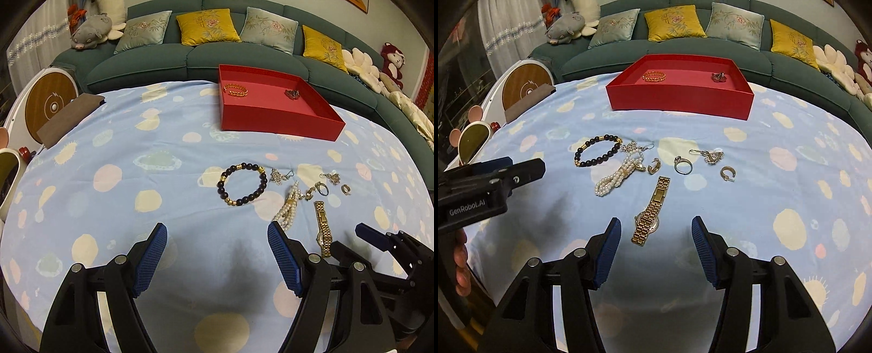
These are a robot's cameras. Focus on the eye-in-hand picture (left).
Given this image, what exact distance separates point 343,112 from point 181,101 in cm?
46.4

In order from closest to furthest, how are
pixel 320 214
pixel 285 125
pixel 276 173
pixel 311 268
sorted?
pixel 311 268, pixel 320 214, pixel 276 173, pixel 285 125

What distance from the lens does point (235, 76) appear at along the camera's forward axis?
38.6 centimetres

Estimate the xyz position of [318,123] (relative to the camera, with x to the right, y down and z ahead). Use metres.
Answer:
(0.177, -0.104, 0.244)

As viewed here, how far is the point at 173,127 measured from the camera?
0.267 meters

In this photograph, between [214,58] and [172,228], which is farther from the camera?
[214,58]

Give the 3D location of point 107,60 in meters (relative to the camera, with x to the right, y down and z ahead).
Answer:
(-0.747, -0.822, 0.720)

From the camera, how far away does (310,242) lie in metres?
0.165

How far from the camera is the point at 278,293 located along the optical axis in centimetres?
13.3

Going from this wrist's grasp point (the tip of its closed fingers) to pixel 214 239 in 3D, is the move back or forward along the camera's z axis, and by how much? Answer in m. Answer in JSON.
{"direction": "forward", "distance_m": 0.036}

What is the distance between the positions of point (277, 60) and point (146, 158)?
932 millimetres

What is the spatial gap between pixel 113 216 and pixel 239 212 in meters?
0.149

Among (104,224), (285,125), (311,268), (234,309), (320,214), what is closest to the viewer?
(311,268)

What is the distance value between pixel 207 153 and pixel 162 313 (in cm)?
20.7

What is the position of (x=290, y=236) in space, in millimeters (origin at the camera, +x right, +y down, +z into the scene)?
(81, 60, 170)

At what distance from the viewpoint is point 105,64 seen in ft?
2.272

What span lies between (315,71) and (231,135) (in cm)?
94.6

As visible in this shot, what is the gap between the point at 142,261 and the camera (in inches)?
2.97

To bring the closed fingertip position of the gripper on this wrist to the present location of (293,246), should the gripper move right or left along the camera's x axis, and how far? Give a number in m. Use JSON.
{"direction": "right", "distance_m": 0.044}

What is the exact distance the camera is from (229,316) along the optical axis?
120 millimetres

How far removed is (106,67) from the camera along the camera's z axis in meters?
0.689

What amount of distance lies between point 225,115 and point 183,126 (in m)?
0.075

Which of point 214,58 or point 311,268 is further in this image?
point 214,58

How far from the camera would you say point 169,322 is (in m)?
0.112

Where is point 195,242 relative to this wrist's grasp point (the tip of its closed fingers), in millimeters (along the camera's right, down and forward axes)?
(-22, 26, 33)

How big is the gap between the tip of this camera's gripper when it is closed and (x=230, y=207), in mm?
60

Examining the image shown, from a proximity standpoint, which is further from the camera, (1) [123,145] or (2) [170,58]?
(2) [170,58]
